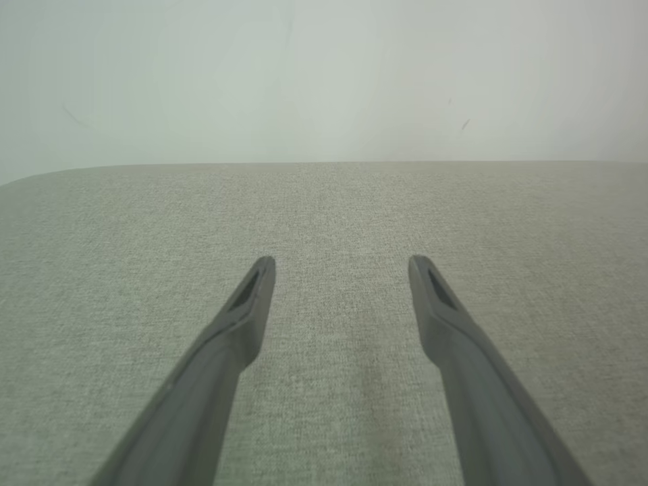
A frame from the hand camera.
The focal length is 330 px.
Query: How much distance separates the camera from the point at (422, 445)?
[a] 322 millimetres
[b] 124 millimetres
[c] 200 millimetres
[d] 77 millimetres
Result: [b] 124 millimetres
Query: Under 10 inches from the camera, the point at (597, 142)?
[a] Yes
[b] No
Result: [b] No
